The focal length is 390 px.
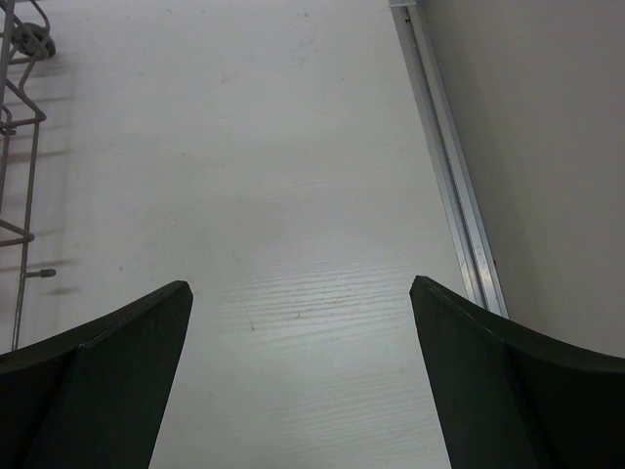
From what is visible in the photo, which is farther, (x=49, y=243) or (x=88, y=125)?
(x=88, y=125)

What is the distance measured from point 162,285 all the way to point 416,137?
26.3 centimetres

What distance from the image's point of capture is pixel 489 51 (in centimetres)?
34.0

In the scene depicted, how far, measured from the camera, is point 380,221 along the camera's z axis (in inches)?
13.24

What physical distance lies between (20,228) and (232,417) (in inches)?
9.69

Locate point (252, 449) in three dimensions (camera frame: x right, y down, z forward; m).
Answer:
(-0.044, 0.153, 0.275)

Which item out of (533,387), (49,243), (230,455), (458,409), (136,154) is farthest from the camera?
(136,154)

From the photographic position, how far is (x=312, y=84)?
38.3 cm

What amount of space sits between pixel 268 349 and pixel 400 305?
0.111m

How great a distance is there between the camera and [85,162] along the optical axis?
352 mm

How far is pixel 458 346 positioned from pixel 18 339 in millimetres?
338

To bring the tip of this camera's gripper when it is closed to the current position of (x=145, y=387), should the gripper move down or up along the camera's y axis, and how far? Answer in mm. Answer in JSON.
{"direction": "down", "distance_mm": 23}

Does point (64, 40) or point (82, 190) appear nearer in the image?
point (82, 190)

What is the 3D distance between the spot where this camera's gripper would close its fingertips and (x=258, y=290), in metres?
0.172

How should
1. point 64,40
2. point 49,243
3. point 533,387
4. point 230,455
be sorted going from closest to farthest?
1. point 533,387
2. point 230,455
3. point 49,243
4. point 64,40

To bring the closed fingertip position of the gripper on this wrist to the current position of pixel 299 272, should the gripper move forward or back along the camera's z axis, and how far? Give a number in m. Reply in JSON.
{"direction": "forward", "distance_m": 0.171}

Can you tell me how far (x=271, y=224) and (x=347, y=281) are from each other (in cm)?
8.1

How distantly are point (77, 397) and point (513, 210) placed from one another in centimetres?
34.3

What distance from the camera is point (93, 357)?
0.083m

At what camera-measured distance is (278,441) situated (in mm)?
278

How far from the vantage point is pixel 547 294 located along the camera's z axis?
12.11 inches

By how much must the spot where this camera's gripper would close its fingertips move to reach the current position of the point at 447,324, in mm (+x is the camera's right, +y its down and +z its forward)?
(43, 6, -39)

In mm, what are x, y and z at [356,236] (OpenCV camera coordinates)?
(36, 0, 331)

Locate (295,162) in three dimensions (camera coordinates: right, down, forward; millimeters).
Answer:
(-17, -68, 354)

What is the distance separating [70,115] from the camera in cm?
36.9

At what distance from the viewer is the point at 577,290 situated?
279mm

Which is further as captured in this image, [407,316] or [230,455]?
[407,316]
